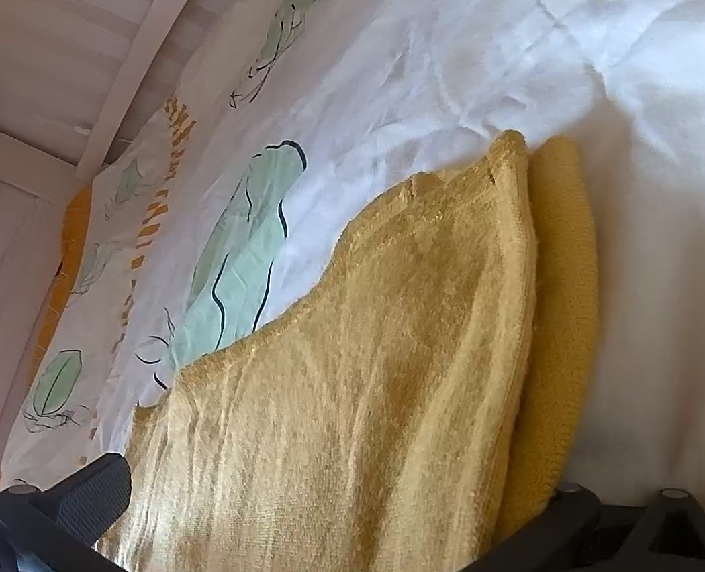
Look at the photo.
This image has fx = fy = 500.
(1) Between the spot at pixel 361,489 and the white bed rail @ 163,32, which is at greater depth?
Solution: The white bed rail @ 163,32
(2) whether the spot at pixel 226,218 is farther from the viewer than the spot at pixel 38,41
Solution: No
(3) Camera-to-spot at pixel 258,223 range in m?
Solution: About 0.36m
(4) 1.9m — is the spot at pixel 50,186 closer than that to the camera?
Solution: Yes
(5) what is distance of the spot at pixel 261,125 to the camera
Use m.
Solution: About 0.49m
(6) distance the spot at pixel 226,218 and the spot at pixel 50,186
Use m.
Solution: About 1.05m
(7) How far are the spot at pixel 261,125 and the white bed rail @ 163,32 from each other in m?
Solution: About 0.65m
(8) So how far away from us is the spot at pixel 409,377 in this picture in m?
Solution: About 0.14m
